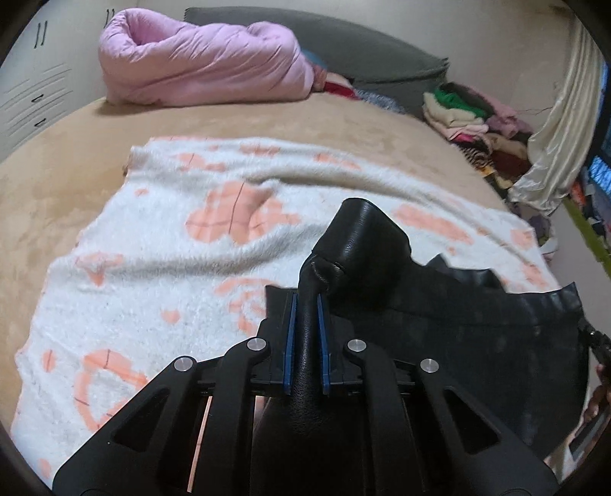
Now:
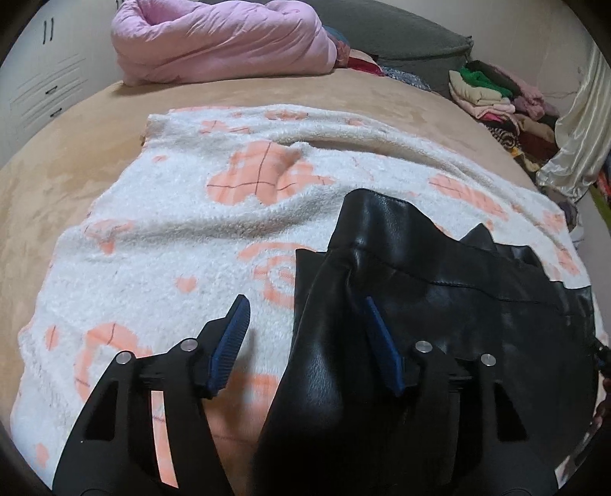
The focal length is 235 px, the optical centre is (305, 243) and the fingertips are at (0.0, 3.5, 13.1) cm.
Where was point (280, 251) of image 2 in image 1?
[251, 287]
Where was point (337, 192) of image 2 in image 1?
[303, 231]
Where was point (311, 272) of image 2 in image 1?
[280, 304]
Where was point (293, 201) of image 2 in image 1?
[263, 241]
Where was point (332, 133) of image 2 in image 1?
[301, 171]
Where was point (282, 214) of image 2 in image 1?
[252, 253]
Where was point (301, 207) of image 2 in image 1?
[270, 247]
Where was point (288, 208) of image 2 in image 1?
[258, 248]
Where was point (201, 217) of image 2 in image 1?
[182, 256]
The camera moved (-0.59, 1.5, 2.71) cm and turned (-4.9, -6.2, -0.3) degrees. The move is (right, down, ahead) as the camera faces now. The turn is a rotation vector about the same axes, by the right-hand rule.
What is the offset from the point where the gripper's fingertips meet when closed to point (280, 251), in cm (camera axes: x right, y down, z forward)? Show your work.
Same point in image 1: (251, 287)
Lens distortion: small
Corrected for the turn = (251, 287) rotated by (4.9, 6.2, 0.3) degrees = (278, 266)
Disparity in y = 266 - 251 = 15 px
Pixels from centre = 266 - 243 = 23 px
Depth = (focal length * move down - pixels from centre * move ahead) / disparity = (235 * 1.5 - 23 * 2.71) / 15 = (352.5 - 62.33) / 15 = 290.17 / 15 = 19.3 cm
Right of the camera = (x - centre x) * depth / focal length = (280 - 305) * 19.3 / 235 = -2.1 cm
Down from the camera = (y - centre y) * depth / focal length = (251 - 243) * 19.3 / 235 = 0.7 cm
From the fingertips = (right, down, depth) - fingertips = (-2.1, 0.7, 19.3) - (0.0, 3.5, 13.1) = (-2.1, -2.8, 6.2) cm
Would the fingertips close on that exact spot? no
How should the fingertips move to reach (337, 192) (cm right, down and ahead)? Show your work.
Same point in image 1: (303, 231)
Lens distortion: small
Corrected for the turn = (303, 231) rotated by (4.9, 6.2, 0.3) degrees = (329, 211)
Disparity in y = 211 - 192 = 19 px
Pixels from centre = 211 - 243 = -32 px
Depth = (focal length * move down - pixels from centre * move ahead) / disparity = (235 * 1.5 - (-32) * 2.71) / 19 = (352.5 - (-86.72)) / 19 = 439.22 / 19 = 23.1 cm
Right of the camera ~ 3.3 cm
Down from the camera ~ -5.2 cm
From the fingertips = (right, down, depth) - fingertips = (3.3, -5.2, 23.1) - (0.0, 3.5, 13.1) = (3.3, -8.7, 10.0) cm
Would the fingertips close on that exact spot? no
